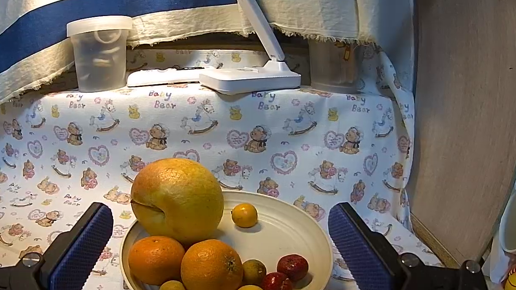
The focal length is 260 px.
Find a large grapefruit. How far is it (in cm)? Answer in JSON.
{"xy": [179, 197], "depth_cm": 20.7}
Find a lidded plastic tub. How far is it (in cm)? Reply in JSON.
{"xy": [99, 54], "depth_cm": 32.6}
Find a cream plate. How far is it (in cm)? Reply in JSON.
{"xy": [300, 224], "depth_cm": 26.0}
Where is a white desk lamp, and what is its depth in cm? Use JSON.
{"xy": [251, 77], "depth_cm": 31.7}
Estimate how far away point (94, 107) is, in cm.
32.6
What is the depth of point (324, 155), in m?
0.328
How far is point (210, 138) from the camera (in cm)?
33.7
